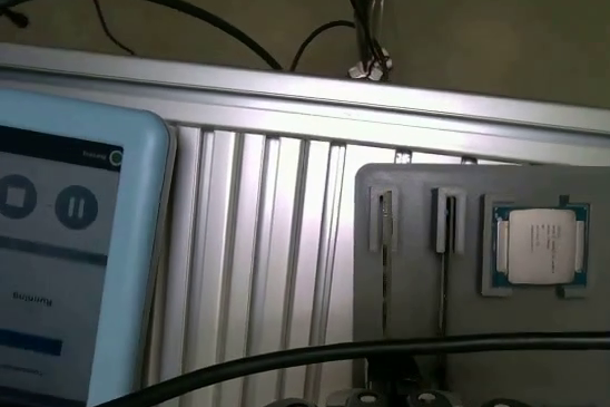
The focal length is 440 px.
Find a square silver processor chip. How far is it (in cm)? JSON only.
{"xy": [540, 241], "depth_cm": 24.6}
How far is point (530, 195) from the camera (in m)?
0.257
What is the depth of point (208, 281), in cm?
27.2
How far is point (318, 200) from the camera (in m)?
0.268
